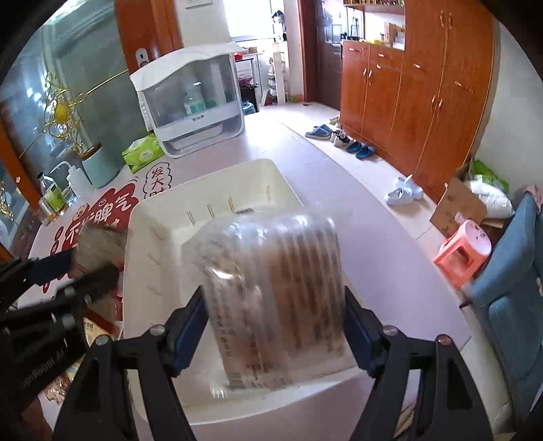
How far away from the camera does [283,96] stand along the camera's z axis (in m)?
2.56

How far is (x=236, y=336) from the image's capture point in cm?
9.2

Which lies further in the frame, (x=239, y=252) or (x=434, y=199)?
(x=434, y=199)

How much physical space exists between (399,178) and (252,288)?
1.69 metres

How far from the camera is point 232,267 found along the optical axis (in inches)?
3.82

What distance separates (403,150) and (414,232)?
704 mm

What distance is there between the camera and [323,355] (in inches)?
3.58

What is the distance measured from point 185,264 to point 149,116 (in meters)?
0.39

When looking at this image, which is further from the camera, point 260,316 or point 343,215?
point 343,215

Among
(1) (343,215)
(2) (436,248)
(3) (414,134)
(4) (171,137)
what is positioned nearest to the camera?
(1) (343,215)

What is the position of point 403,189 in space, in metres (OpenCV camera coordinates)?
(0.931, -0.313, 1.235)

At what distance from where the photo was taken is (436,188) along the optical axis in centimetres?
116.3

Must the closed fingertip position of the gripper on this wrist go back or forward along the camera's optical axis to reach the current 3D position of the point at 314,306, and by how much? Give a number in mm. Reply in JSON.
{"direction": "back", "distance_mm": 35}

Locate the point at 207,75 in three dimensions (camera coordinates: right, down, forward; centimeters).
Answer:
(-16.0, -38.8, 38.3)

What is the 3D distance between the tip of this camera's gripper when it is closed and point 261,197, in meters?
0.24

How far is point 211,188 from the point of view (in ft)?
1.02

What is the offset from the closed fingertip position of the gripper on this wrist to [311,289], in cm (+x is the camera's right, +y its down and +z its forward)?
(1.7, -1.0, -3.4)

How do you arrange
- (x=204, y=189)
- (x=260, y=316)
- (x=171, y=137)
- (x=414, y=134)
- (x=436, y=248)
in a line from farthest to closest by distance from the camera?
(x=414, y=134) → (x=436, y=248) → (x=171, y=137) → (x=204, y=189) → (x=260, y=316)

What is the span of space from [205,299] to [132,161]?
1.914ft

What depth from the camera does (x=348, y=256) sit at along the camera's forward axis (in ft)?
0.93

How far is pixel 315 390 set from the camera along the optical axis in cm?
12.4

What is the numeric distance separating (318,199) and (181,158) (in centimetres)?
39.6

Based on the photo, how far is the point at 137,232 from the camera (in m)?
0.26

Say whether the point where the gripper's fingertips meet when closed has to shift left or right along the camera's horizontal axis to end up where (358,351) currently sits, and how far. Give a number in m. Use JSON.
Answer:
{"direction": "right", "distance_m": 0.036}

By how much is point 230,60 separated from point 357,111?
163.8cm

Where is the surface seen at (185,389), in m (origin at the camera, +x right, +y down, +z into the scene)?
(-0.107, 0.193, 0.185)
